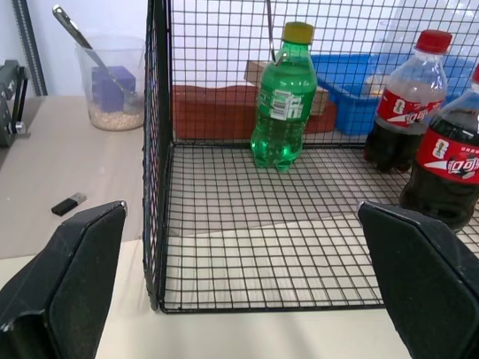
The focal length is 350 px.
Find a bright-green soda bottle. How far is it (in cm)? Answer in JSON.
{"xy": [289, 81], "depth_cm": 36.0}
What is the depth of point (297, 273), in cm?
29.3
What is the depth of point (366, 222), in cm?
10.0
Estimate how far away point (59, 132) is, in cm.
50.2
